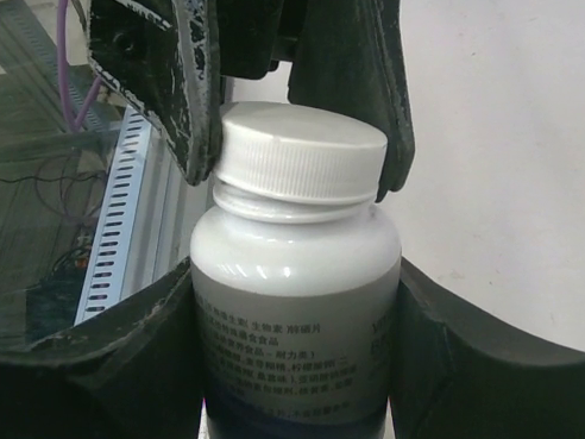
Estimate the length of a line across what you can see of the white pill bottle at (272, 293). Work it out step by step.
True span ≈ 4.5 cm
Opposite edges: (196, 293), (395, 293)
Apparent span = 395 - 196 = 199 px
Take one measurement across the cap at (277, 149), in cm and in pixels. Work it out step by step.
True span ≈ 3.4 cm
Opposite edges: (223, 139), (380, 170)
Apparent span = √((380 - 223)² + (170 - 139)²) = 160 px
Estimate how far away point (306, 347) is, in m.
0.096
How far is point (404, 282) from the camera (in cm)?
11.0
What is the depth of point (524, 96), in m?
0.474
